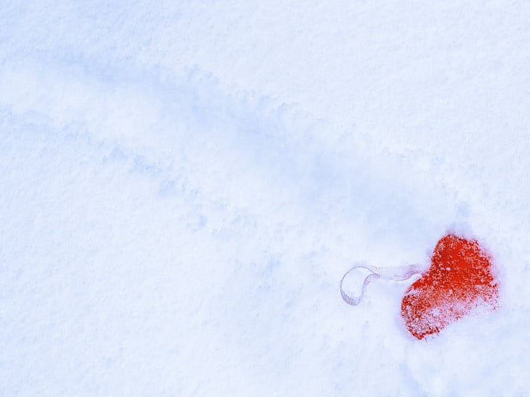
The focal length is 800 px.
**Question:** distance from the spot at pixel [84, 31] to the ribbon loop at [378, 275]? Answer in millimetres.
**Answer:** 336

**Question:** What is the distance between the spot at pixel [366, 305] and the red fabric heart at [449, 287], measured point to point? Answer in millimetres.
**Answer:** 73

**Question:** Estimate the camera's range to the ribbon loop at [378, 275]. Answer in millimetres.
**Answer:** 690

